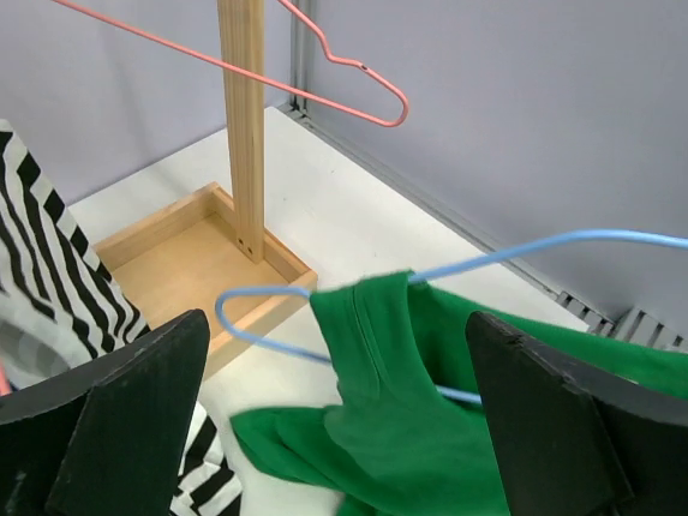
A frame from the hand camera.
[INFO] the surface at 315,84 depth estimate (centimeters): 94.6
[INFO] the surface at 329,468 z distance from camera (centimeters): 49.4
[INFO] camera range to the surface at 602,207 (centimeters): 66.4
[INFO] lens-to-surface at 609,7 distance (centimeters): 53.0
